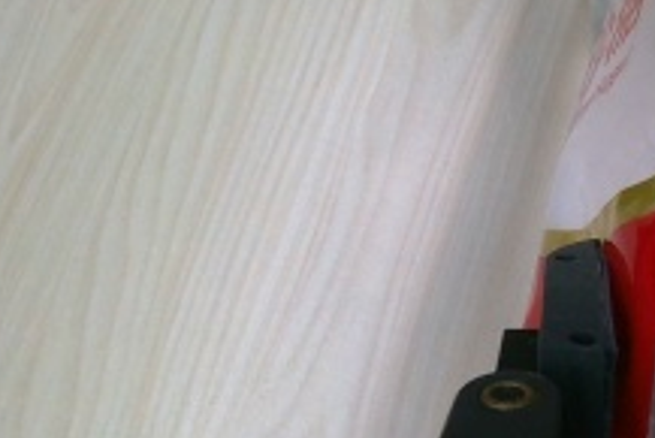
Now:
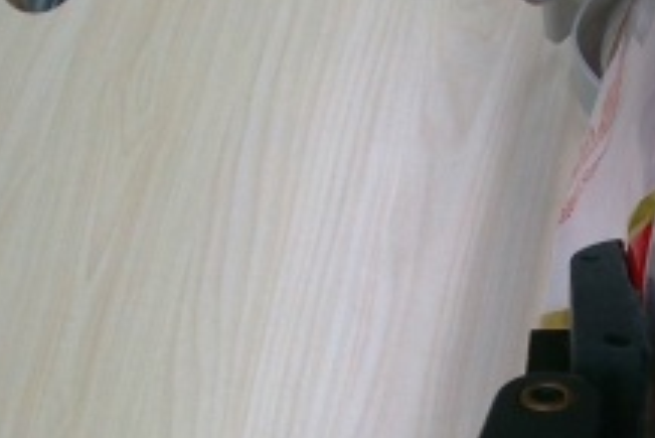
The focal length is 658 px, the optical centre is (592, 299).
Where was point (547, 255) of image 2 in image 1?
[545, 166]
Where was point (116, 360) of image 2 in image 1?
[28, 234]
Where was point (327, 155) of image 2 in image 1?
[304, 34]
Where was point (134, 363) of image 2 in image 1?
[50, 239]
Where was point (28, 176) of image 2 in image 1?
out of view
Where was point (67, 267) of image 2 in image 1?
out of view
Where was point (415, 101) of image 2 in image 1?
out of view
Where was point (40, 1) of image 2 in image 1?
out of view
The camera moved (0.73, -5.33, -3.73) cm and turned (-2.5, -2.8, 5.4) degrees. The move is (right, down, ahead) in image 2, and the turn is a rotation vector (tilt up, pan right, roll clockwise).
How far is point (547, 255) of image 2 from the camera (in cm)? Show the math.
Same point in image 1: (545, 166)
Lens distortion: small
With the camera's turn undone = (545, 166) rotated by (2.5, 2.8, -5.4) degrees = (563, 140)
Disparity in y = 140 - 255 = -115 px
Pixels from centre = 140 - 299 = -159 px
Depth = (focal length · move down - pixels from centre · move ahead) / disparity = (658 · (-5.33) - (-159) · (-3.73)) / (-115) = (-3507.14 - 593.07) / (-115) = -4100.21 / (-115) = 35.7 cm
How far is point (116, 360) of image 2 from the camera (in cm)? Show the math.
Same point in image 1: (28, 234)
Lens distortion: small
With the camera's turn undone = (28, 234) rotated by (2.5, 2.8, -5.4) degrees = (75, 258)
Disparity in y = 258 - 360 = -102 px
Pixels from centre = 258 - 299 = -41 px
Depth = (focal length · move down - pixels from centre · move ahead) / disparity = (658 · (-5.33) - (-41) · (-3.73)) / (-102) = (-3507.14 - 152.93) / (-102) = -3660.07 / (-102) = 35.9 cm
